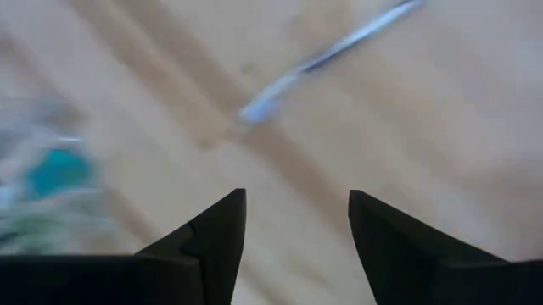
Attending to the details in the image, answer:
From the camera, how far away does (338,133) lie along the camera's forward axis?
262mm

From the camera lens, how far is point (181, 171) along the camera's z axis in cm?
32.2

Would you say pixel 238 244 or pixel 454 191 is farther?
pixel 454 191

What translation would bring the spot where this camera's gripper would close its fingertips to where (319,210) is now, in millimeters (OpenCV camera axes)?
(39, 40, 177)

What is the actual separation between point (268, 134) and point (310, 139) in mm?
43

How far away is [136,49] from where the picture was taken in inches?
11.81

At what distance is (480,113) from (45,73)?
476 mm

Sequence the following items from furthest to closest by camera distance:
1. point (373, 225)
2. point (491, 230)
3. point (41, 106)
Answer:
point (41, 106)
point (491, 230)
point (373, 225)

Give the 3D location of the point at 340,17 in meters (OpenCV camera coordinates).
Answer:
(0.060, -0.118, 0.237)

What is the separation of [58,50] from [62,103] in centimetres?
6.4

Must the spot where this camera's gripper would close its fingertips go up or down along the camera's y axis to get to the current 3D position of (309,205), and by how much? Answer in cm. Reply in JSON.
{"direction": "down", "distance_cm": 3.5}

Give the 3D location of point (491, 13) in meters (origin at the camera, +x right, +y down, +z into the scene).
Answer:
(0.168, -0.107, 0.209)

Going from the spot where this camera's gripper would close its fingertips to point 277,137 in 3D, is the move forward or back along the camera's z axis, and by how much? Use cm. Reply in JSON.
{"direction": "forward", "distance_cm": 17.1}

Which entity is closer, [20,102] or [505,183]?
[505,183]

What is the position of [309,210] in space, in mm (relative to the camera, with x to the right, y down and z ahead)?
(40, 59, 289)

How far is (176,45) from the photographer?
0.286 meters

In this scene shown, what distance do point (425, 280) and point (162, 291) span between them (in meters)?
0.055

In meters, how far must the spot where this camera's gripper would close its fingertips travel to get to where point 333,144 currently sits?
0.167

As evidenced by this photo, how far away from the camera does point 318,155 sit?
0.273m

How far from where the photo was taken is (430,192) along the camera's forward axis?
252 millimetres

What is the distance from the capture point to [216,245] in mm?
69

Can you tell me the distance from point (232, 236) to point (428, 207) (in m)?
0.236

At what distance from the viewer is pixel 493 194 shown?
0.780ft

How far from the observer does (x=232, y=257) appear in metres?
0.086

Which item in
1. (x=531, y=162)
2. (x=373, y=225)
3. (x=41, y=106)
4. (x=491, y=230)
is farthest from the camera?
(x=41, y=106)

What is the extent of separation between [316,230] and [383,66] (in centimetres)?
17.3

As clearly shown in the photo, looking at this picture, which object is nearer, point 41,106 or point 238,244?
point 238,244
